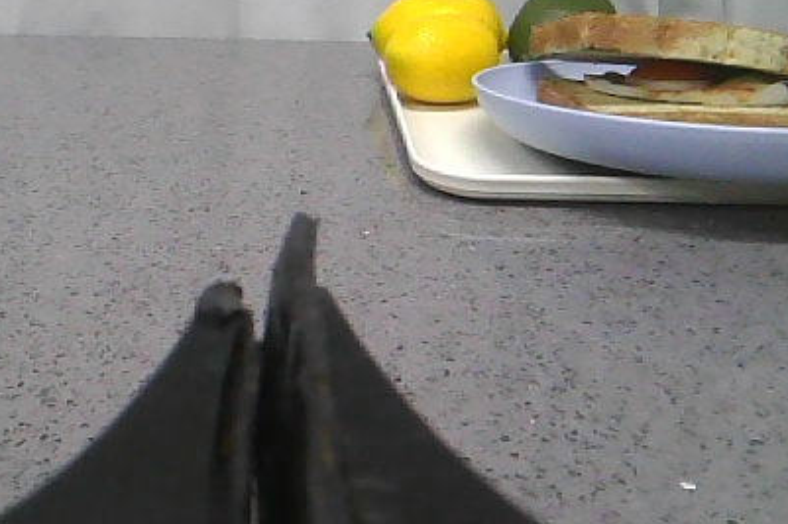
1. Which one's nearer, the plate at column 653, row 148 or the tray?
The plate
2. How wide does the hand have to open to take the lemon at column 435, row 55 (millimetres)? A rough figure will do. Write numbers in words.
Seventy-one millimetres
